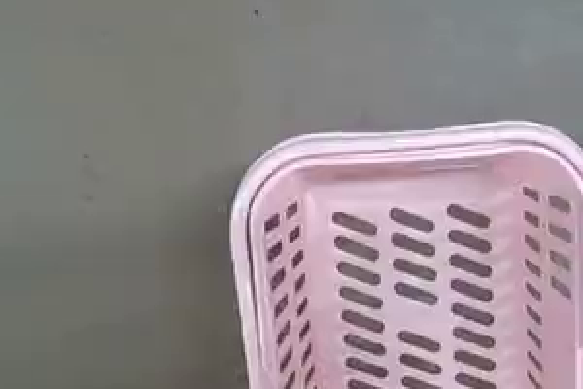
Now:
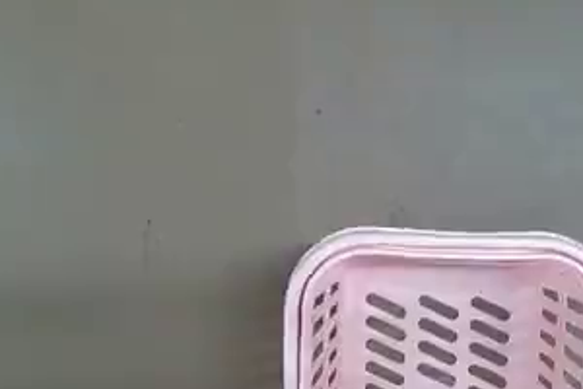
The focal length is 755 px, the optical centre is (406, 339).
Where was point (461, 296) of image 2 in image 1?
[435, 205]
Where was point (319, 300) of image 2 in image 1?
[273, 222]
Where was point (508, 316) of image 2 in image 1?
[488, 222]
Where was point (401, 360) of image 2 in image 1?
[376, 282]
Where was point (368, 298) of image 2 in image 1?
[334, 217]
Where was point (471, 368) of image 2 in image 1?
[453, 283]
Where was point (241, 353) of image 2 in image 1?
[204, 289]
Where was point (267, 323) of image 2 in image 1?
[227, 255]
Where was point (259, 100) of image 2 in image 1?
[188, 4]
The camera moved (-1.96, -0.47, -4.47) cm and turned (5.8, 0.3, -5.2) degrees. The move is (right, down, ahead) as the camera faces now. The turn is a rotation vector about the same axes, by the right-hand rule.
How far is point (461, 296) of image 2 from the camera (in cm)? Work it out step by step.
In image 1: (435, 205)
Lens distortion: small
Without the rotation = (435, 205) rotated by (-5.8, -0.3, 5.2) degrees = (439, 286)
Disparity in x = 439 − 461 = -22 px
Pixels from centre = 439 − 406 = 33 px
Depth = (focal length × move right − pixels from centre × move ahead) / disparity = (755 × (-1.96) − 33 × (-4.47)) / (-22) = (-1479.8 − (-147.51)) / (-22) = -1332.29 / (-22) = 60.6 cm
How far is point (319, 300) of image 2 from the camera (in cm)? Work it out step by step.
In image 1: (273, 222)
Lens distortion: small
Without the rotation = (273, 222) rotated by (-5.8, -0.3, 5.2) degrees = (278, 288)
Disparity in x = 278 − 319 = -41 px
Pixels from centre = 278 − 406 = -128 px
Depth = (focal length × move right − pixels from centre × move ahead) / disparity = (755 × (-1.96) − (-128) × (-4.47)) / (-41) = (-1479.8 − 572.16) / (-41) = -2051.96 / (-41) = 50.0 cm
